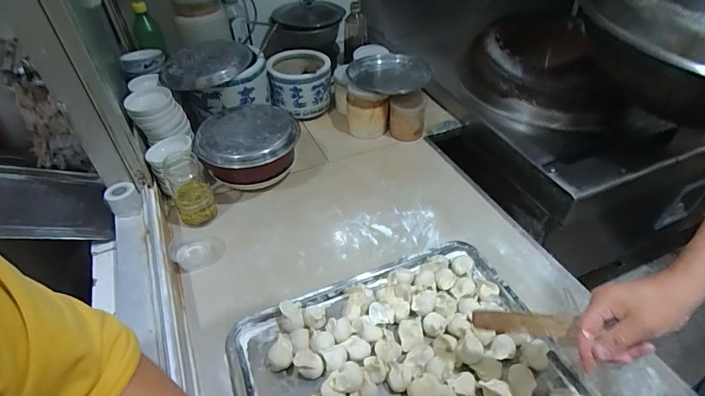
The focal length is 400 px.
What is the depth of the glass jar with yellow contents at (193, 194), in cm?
73.5
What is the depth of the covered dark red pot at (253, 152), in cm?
81.0
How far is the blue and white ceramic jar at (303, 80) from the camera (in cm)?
101.7
